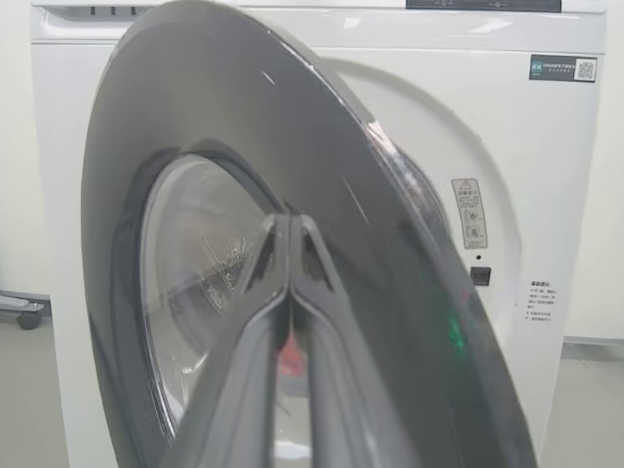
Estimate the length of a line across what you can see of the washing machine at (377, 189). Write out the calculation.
Actual span: about 53.5 cm
Edges: (43, 189), (586, 189)
Span in the image = 586 - 43 = 543 px
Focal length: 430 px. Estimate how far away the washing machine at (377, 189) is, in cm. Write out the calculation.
Depth = focal length * actual span / span in the image = 430 * 53.5 / 543 = 42.4 cm
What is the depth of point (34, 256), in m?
1.001
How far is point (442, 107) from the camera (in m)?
0.397
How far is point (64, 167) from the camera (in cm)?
42.7
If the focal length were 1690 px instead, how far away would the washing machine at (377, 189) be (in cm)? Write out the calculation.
Depth = focal length * actual span / span in the image = 1690 * 53.5 / 543 = 166.5 cm
